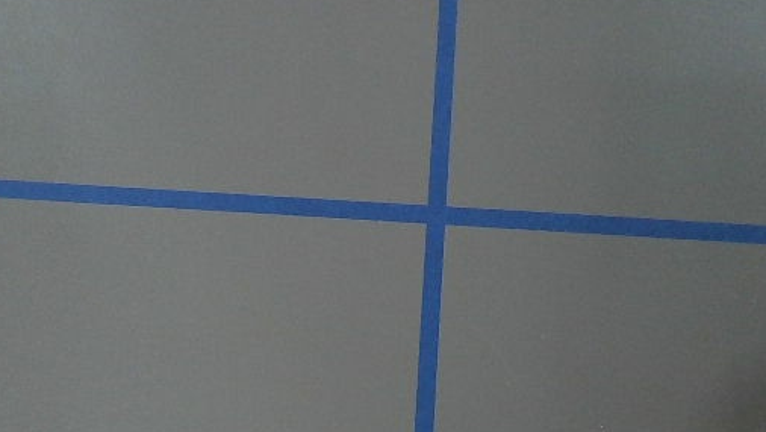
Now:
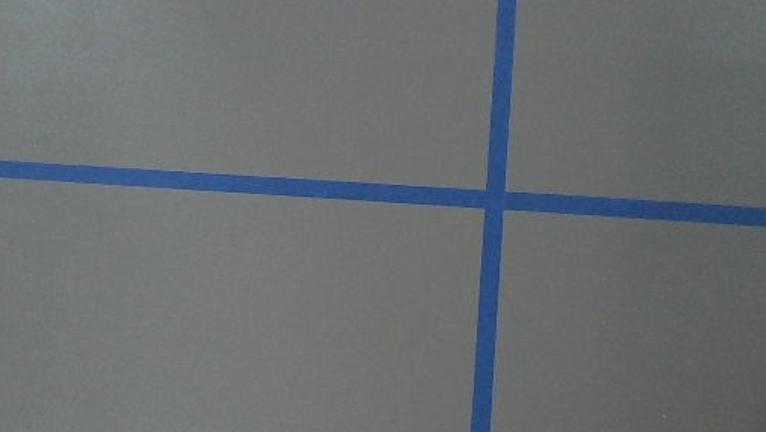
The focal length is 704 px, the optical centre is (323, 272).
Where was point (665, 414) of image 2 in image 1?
[603, 424]
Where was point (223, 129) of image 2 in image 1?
[162, 144]
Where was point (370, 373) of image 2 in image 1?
[314, 390]
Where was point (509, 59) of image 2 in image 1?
[449, 75]
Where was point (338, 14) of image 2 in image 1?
[278, 27]
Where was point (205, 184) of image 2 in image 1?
[144, 199]
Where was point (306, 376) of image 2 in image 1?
[250, 394]
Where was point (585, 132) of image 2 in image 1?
[523, 147]
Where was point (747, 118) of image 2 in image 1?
[679, 134]
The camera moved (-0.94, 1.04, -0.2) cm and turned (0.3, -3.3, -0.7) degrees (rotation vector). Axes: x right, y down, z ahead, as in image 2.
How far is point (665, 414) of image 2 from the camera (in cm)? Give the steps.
Same point in image 1: (603, 424)
Lens distortion: small
With the camera's turn undone = (603, 424) rotated by (-0.3, 3.3, 0.7) degrees = (650, 435)
Disparity in y = 435 - 414 = 21 px
Pixels from centre = 435 - 272 = 163 px
Depth = (focal length * move down - pixels from centre * move ahead) / disparity = (704 * 1.04 - 163 * (-0.2)) / 21 = (732.16 - (-32.6)) / 21 = 764.76 / 21 = 36.4 cm
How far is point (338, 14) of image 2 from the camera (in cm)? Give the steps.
Same point in image 1: (278, 27)
Lens distortion: small
With the camera's turn undone = (278, 27) rotated by (-0.3, 3.3, 0.7) degrees = (322, 31)
Disparity in y = 31 - 14 = 17 px
Pixels from centre = 31 - 272 = -241 px
Depth = (focal length * move down - pixels from centre * move ahead) / disparity = (704 * 1.04 - (-241) * (-0.2)) / 17 = (732.16 - 48.2) / 17 = 683.96 / 17 = 40.2 cm
